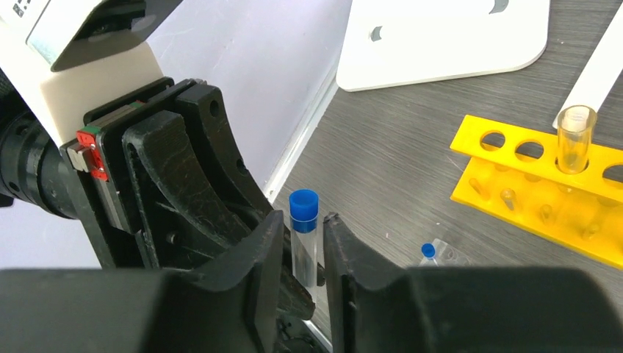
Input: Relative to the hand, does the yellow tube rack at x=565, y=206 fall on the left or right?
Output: right
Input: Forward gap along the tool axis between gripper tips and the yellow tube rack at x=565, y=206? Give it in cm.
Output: 10.0 centimetres
